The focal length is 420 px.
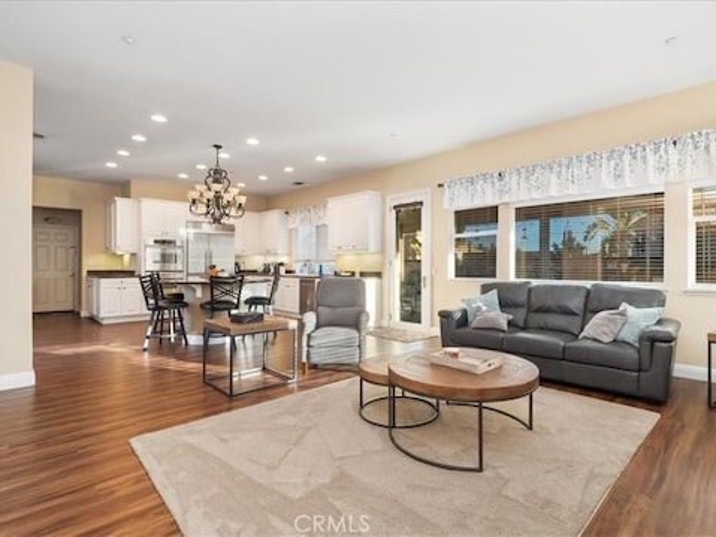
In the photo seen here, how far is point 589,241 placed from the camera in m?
4.62

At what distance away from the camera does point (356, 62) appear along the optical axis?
358 cm

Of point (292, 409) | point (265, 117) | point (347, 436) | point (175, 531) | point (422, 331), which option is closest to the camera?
point (175, 531)

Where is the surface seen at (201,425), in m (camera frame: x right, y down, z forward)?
(-1.05, 1.07, 2.96)

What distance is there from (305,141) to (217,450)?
4441mm

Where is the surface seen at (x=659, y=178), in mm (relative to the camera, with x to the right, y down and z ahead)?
(3071, -911, 3915)

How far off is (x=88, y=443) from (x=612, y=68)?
4.85 meters

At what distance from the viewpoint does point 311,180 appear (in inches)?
341

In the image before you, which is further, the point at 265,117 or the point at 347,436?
the point at 265,117

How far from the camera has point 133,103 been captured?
15.7 ft

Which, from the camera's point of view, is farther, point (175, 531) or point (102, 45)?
point (102, 45)

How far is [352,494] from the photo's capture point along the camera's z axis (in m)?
2.04

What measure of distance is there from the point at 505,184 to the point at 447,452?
12.7 ft

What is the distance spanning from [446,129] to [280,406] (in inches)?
151

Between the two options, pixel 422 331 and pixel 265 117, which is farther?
pixel 422 331

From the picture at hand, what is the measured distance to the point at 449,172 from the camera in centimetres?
617

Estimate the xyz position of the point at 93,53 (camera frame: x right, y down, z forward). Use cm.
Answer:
(-214, -177, 368)

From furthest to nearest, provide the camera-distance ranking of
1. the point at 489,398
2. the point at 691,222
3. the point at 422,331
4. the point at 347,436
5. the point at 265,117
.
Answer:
the point at 422,331 > the point at 265,117 > the point at 691,222 > the point at 347,436 > the point at 489,398

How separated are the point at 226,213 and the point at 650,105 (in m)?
5.77

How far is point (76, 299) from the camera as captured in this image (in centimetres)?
989

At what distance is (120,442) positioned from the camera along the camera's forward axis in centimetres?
278

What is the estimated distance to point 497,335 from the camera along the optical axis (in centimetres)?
410

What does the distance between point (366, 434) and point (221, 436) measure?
92 centimetres
